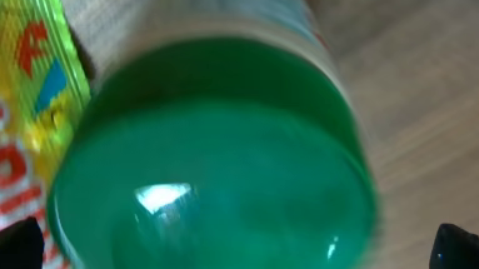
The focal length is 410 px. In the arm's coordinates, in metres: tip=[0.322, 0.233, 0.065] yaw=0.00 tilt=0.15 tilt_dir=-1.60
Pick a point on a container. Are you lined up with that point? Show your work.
Container: pixel (213, 199)
Spot straight below the gripper: (235, 241)
Gap right in the image ≈ -0.004 m
Gap up in the image ≈ 0.024 m
Image right, in the arm's axes = (cos(yaw), sin(yaw)) = (cos(0.00), sin(0.00)) = (1.000, 0.000)
Image up, in the arm's axes = (-sin(yaw), cos(yaw)) = (0.000, 1.000)
Move = gap right · image right + gap up · image up = -0.004 · (1.000, 0.000) + 0.024 · (0.000, 1.000) = (-0.004, 0.024) m
New position = tip + move = (0.322, 0.233) + (-0.004, 0.024) = (0.318, 0.257) m
Distance to move = √((-0.004)² + 0.024²) = 0.024 m
Lined up (within 0.02 m)? 0.024 ≥ 0.02, so no
